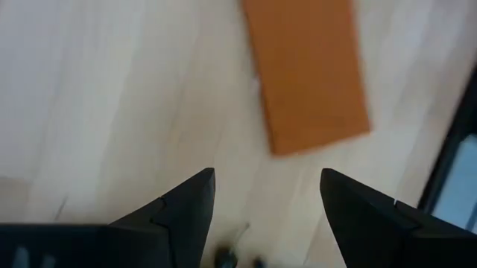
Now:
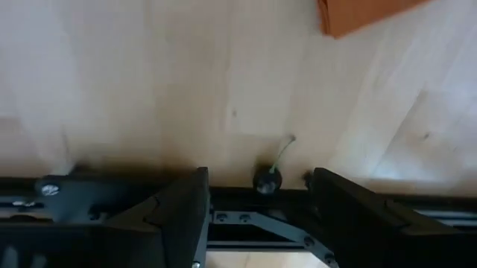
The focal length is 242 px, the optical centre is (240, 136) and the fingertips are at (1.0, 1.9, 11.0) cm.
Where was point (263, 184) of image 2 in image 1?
[223, 262]
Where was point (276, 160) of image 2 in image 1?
[234, 244]
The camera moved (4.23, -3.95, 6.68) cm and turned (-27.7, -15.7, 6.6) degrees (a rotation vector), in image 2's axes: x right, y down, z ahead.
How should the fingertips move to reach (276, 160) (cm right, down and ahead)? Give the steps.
Same point in image 1: (234, 244)
Lens distortion: small
Corrected for the turn = (234, 244) rotated by (27.7, 15.7, -6.6) degrees = (306, 118)
Parallax in y = 118 - 160 = -42 px
Pixels from centre = 118 - 136 = -18 px
Depth = (focal length × move down - pixels from centre × move ahead) / parallax = (242 × (-3.95) - (-18) × 6.68) / (-42) = (-955.9 - (-120.24)) / (-42) = -835.66 / (-42) = 19.9 cm
Right of the camera = (x - centre x) × depth / focal length = (276 - 240) × 19.9 / 242 = 3.0 cm
Down from the camera = (y - centre y) × depth / focal length = (160 - 136) × 19.9 / 242 = 2.0 cm
From the fingertips = (right, down, depth) - fingertips = (3.0, 2.0, 19.9) - (1.0, 1.9, 11.0) = (2.0, 0.1, 8.9) cm
Would the fingertips close on that exact spot? no
